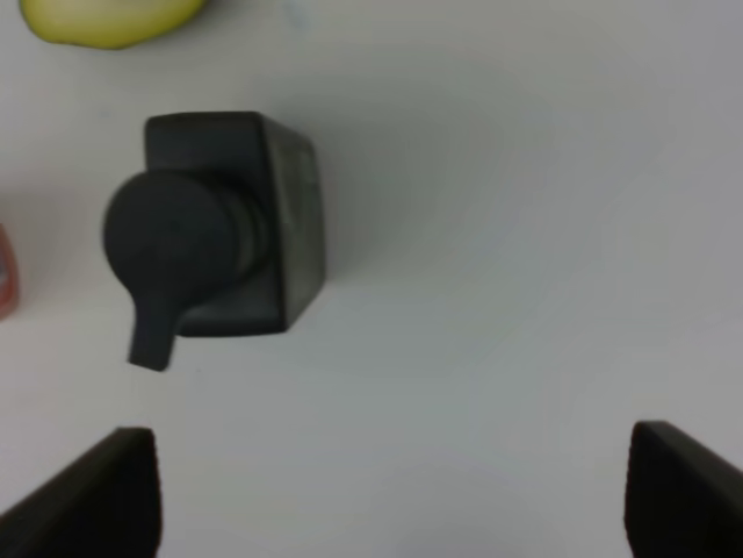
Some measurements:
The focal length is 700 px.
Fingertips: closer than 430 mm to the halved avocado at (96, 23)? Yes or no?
Yes.
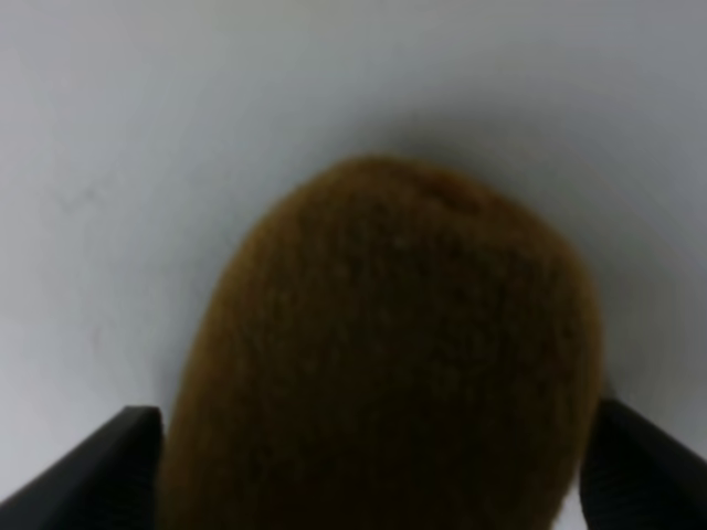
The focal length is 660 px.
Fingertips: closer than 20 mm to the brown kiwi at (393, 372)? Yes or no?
No.
